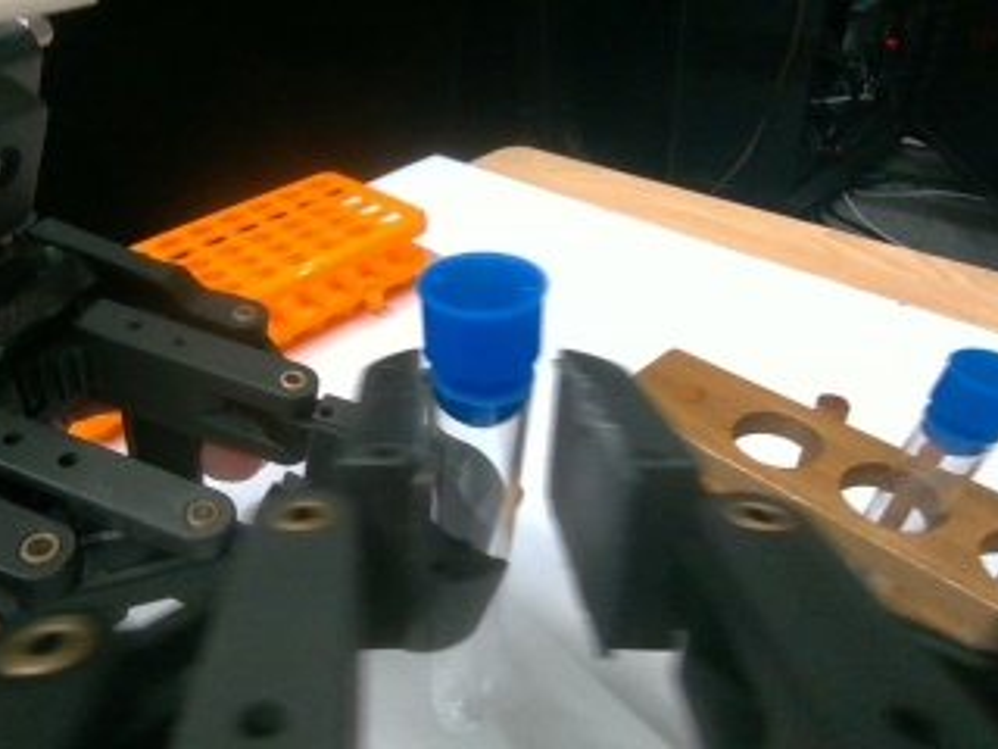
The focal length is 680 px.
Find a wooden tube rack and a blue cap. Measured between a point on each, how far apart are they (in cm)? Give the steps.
Wooden tube rack: at (921, 569), depth: about 14.8 cm
Blue cap: at (481, 288), depth: about 7.6 cm
Gap in the image plane: about 11.6 cm
Depth gap = 14.8 - 7.6 = 7.2 cm
Total distance = sqrt(gap in the image plane^2 + depth gap^2) = sqrt(11.6^2 + 7.2^2) = 13.7 cm
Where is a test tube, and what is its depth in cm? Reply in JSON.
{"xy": [987, 391], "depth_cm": 13.4}
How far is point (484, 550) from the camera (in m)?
0.093
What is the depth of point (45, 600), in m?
0.094
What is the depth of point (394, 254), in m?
0.433
